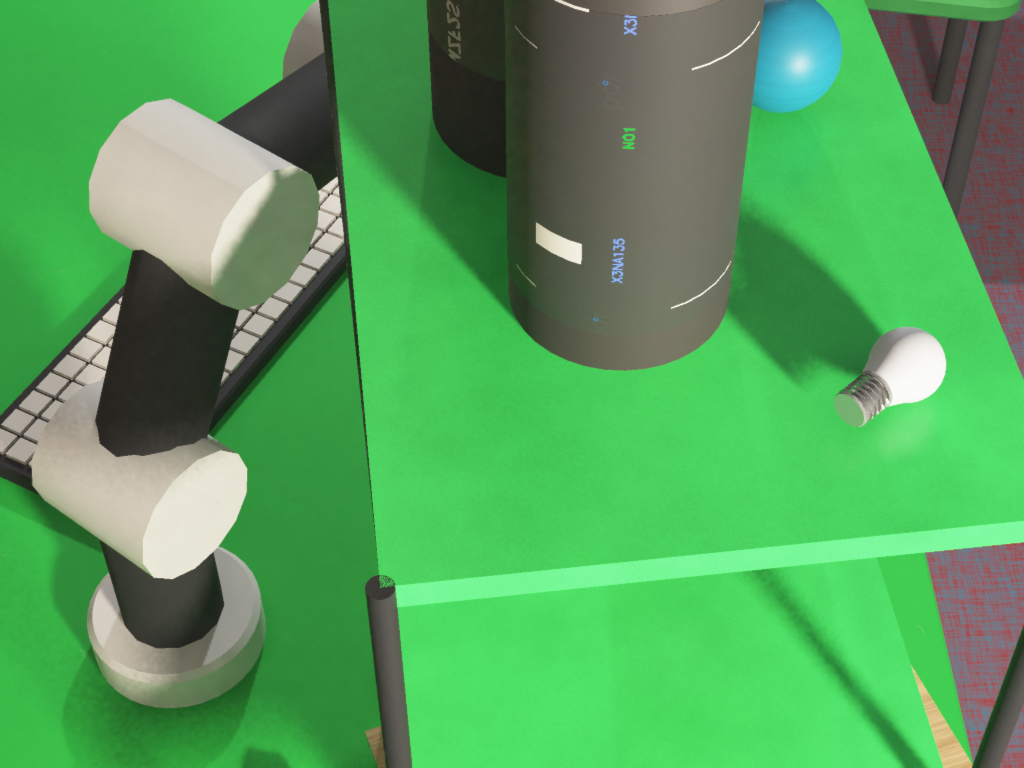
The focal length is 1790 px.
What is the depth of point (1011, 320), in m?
2.382
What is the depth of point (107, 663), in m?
1.072
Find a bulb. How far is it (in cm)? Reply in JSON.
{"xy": [893, 375], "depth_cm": 50.6}
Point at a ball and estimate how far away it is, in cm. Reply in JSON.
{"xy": [795, 55], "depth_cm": 58.0}
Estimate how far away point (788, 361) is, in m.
0.533
